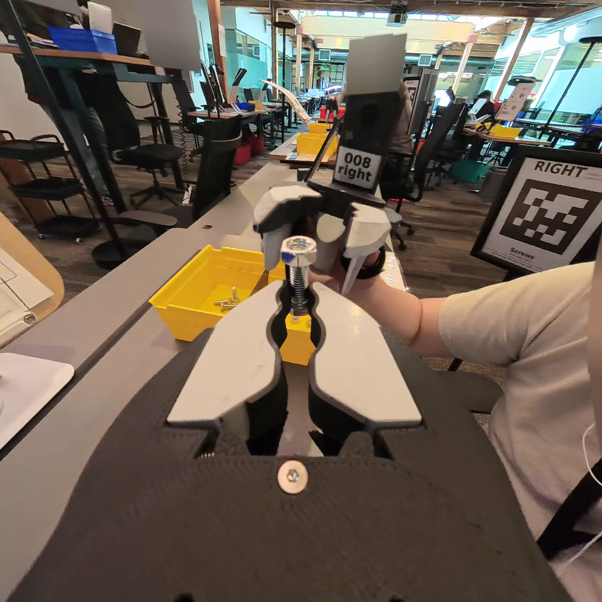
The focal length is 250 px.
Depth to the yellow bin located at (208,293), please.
About 0.59 m
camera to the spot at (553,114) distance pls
About 4.42 m
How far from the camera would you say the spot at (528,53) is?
About 4.79 m
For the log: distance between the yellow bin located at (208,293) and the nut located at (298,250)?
About 0.52 m
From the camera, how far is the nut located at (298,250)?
About 0.12 m
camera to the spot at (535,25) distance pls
About 4.66 m
